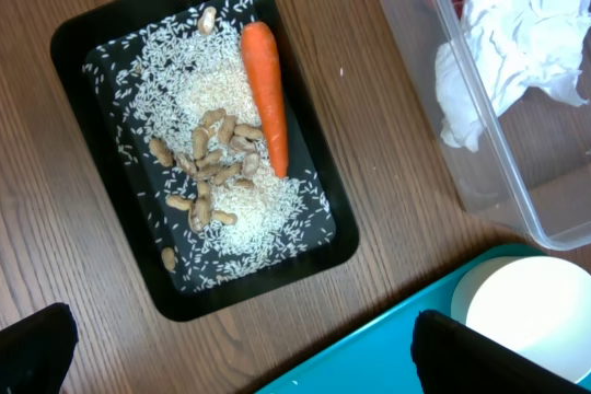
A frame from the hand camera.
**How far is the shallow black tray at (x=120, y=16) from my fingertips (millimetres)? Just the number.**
301

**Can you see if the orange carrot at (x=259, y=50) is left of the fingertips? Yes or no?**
No.

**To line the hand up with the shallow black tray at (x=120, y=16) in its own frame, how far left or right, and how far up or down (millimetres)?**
left by 107 and up by 78

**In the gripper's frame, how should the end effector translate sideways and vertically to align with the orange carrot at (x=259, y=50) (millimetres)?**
right by 12 and up by 52

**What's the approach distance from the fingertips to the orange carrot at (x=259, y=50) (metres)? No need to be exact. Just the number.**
0.25

